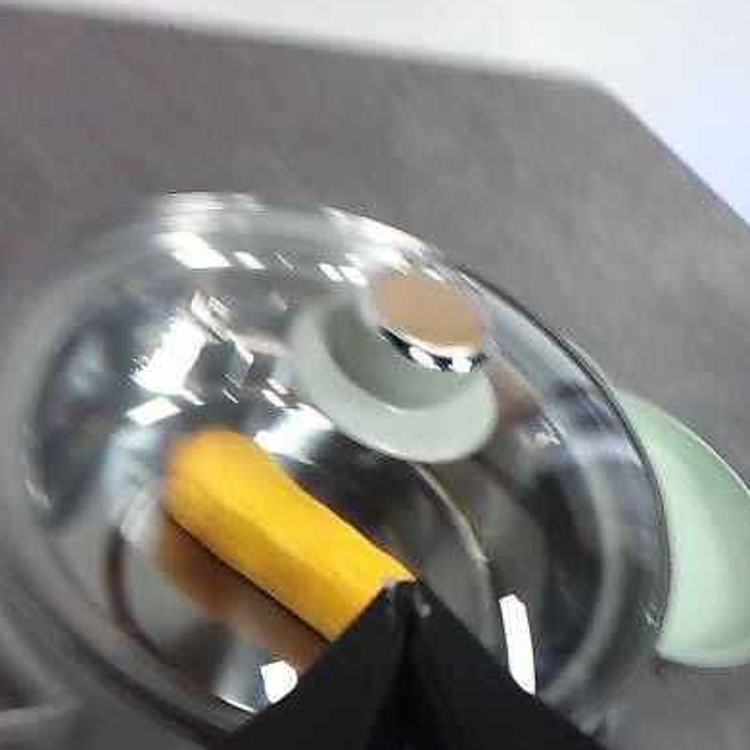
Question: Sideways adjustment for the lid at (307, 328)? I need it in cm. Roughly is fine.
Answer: Probably 3 cm left.

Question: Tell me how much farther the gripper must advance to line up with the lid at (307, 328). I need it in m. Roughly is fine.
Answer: I'd say 0.15 m.

